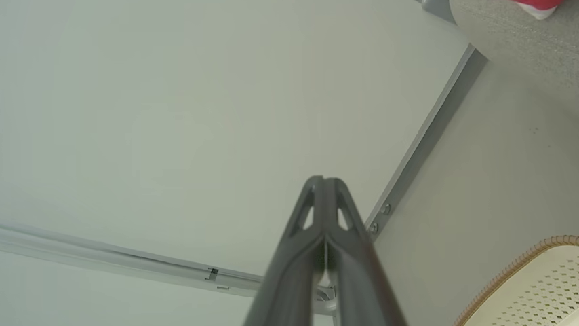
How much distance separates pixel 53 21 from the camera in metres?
0.728

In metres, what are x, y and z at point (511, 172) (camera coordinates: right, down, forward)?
(0.446, 0.021, 0.634)

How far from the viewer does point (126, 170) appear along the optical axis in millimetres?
914

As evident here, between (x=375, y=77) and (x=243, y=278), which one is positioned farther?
(x=243, y=278)

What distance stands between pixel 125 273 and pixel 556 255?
1000 millimetres

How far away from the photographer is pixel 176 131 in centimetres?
86.2

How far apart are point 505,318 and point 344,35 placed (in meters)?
0.626

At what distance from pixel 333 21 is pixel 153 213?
72.3cm

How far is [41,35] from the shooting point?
741 mm

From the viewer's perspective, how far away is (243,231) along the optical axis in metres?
1.030

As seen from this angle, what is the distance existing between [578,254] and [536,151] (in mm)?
289

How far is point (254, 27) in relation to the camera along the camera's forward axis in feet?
2.439

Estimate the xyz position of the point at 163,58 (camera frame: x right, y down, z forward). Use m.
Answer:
(-0.289, -0.239, 0.772)

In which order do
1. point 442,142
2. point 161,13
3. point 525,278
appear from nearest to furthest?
1. point 525,278
2. point 161,13
3. point 442,142

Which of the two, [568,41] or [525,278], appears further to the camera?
[525,278]

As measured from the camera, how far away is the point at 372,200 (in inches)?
38.72

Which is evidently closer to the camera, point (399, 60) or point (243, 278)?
point (399, 60)

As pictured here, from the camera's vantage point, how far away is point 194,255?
42.15 inches

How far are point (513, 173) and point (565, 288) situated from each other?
272 mm

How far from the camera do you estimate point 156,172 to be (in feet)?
3.014

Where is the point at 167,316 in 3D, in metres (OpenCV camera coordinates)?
(-0.324, 0.405, 0.892)

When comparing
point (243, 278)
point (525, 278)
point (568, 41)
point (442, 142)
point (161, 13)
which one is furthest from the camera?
point (243, 278)

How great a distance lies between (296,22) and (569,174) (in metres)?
0.606
